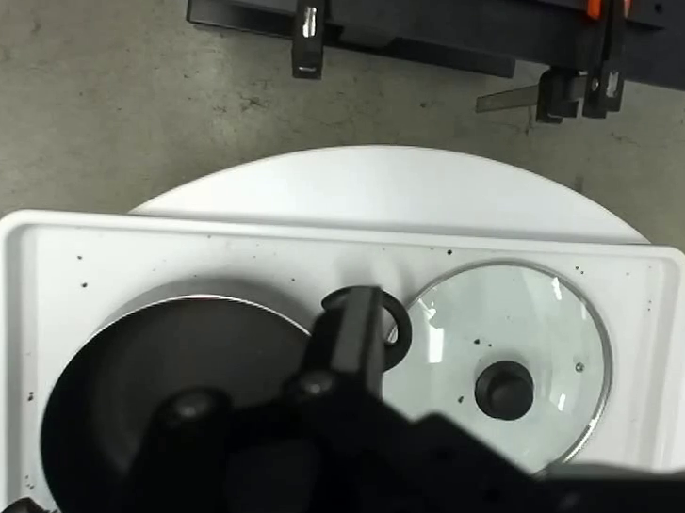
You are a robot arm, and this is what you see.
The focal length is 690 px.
Input: Estimate depth: the lid at (494, 337). Answer in cm. A rough figure will do.
Output: roughly 69 cm
Input: Estimate depth: the spot at pixel (339, 385). Answer in cm. A rough figure will do.
Output: roughly 12 cm
Input: Estimate depth: the spot at pixel (671, 493). Answer in cm. A rough figure will do.
Output: roughly 9 cm
Input: Estimate depth: the spot at pixel (404, 107). Answer in cm. A rough figure will do.
Output: roughly 149 cm
Input: Estimate depth: the spot at pixel (84, 172). Answer in cm. A rough figure will do.
Output: roughly 147 cm
Input: Estimate depth: the spot at pixel (594, 357). Answer in cm. A rough figure will do.
Output: roughly 69 cm
